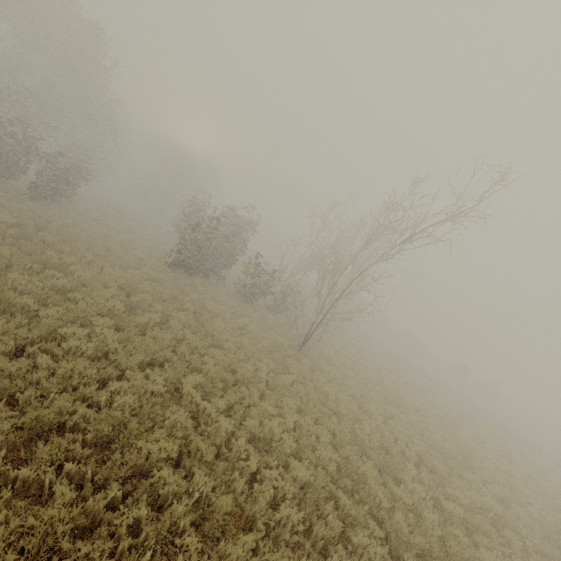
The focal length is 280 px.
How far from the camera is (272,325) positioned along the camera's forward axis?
1827 centimetres

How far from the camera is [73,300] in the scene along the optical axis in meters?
9.53

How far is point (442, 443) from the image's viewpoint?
12953 millimetres

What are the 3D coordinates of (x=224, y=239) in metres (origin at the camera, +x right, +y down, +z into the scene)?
(-4.46, -3.26, 22.45)

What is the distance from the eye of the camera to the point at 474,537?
24.6 feet

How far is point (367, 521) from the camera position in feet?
21.9

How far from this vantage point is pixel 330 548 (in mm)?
5270

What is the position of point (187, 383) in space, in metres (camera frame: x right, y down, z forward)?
(-2.51, 2.77, 7.55)

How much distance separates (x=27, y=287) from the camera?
9039 millimetres

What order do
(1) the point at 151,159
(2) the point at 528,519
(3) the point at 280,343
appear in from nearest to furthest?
1. (2) the point at 528,519
2. (3) the point at 280,343
3. (1) the point at 151,159

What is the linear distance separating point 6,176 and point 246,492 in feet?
87.3

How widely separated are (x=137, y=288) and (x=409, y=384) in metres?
19.2

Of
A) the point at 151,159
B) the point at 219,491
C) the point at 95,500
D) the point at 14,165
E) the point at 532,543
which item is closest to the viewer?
the point at 95,500

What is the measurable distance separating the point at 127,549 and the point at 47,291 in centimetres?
732

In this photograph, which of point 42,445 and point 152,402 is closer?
point 42,445

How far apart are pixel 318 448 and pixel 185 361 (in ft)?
15.7

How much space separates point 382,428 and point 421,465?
1.71m

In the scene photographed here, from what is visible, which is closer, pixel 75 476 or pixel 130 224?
pixel 75 476

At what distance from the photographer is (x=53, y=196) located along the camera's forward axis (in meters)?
20.5

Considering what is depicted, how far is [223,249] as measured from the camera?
860 inches

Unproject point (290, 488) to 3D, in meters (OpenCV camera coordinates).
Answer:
(0.21, 4.41, 5.95)

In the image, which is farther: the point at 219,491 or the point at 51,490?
the point at 219,491
